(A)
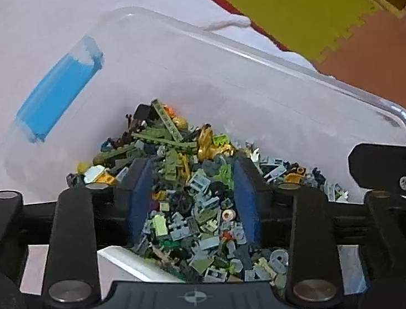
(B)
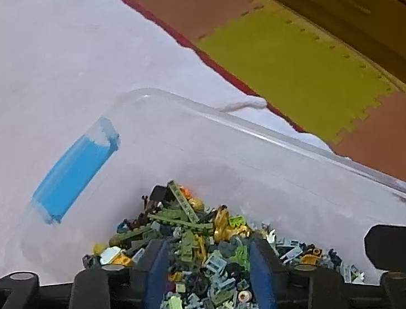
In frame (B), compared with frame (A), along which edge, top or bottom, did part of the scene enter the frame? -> top
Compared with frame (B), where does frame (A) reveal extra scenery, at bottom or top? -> bottom
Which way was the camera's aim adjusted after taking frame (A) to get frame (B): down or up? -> up
